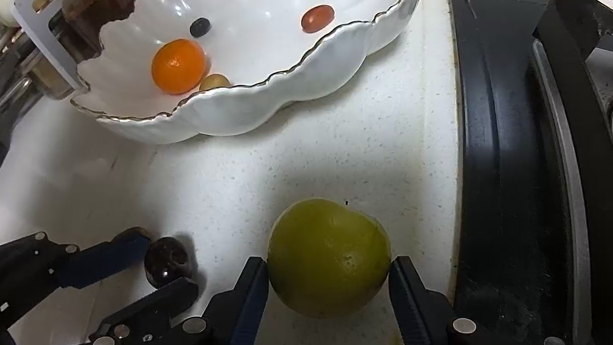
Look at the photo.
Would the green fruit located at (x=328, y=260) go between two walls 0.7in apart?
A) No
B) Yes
A
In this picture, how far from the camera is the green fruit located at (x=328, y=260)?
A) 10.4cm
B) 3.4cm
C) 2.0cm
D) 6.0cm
A
